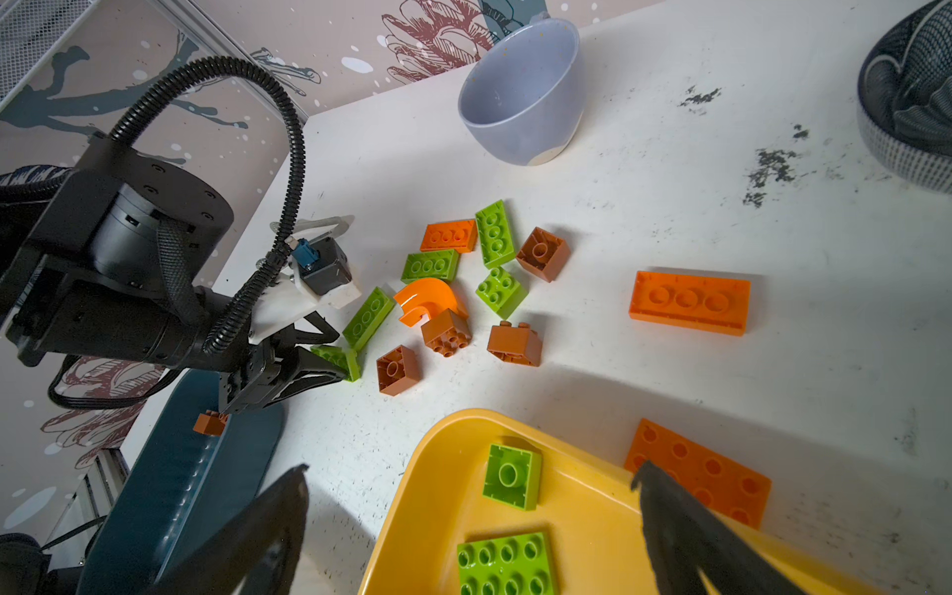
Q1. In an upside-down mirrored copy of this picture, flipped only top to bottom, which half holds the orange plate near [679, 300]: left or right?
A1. right

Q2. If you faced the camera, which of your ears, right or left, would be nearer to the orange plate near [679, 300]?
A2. left

